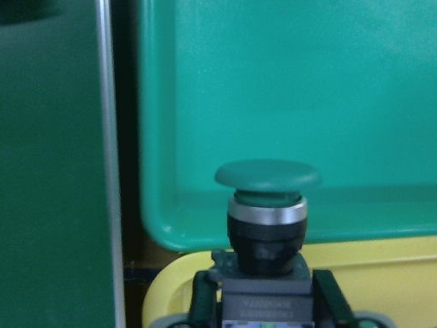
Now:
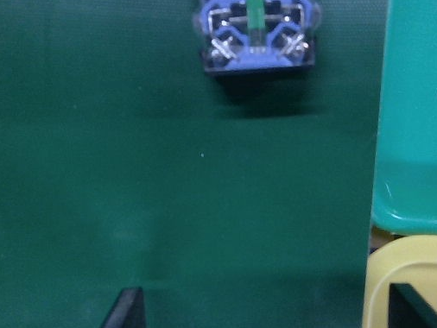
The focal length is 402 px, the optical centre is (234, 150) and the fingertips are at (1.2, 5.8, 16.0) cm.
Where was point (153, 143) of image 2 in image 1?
out of view
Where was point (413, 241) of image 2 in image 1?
[193, 257]
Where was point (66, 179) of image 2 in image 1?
out of view
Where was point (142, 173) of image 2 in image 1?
out of view
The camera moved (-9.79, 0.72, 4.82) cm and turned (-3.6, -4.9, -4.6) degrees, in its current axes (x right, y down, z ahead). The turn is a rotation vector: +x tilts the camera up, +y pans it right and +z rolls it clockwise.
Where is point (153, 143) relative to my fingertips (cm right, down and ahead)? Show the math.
In image 1: out of view, so can't triangulate
Depth by eye: about 14.1 cm
Right of the camera = (x - centre x) * depth / focal length = (153 - 234) * 14.1 / 402 = -2.8 cm
Down from the camera = (y - centre y) * depth / focal length = (143 - 150) * 14.1 / 402 = -0.2 cm
From the fingertips = (right, down, depth) - fingertips = (-2.8, -0.2, 14.1) - (1.2, 5.8, 16.0) = (-4.0, -6.0, -1.9) cm
If I closed now, would that point be between the fingertips? no
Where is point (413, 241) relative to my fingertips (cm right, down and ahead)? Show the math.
In image 1: (193, 257)
Lens distortion: small
Without the rotation = (193, 257) rotated by (3.6, 4.9, 4.6) degrees = (221, 228)
Disparity in x = 221 - 413 = -192 px
Pixels from centre = 221 - 234 = -13 px
Depth = (focal length * move right - pixels from centre * move ahead) / disparity = (402 * (-9.79) - (-13) * 4.82) / (-192) = (-3935.58 - (-62.66)) / (-192) = -3872.92 / (-192) = 20.2 cm
Right of the camera = (x - centre x) * depth / focal length = (413 - 234) * 20.2 / 402 = 9.0 cm
Down from the camera = (y - centre y) * depth / focal length = (241 - 150) * 20.2 / 402 = 4.6 cm
From the fingertips = (right, down, depth) - fingertips = (9.0, 4.6, 20.2) - (1.2, 5.8, 16.0) = (7.8, -1.2, 4.2) cm
If I closed now, would that point be between the fingertips? no
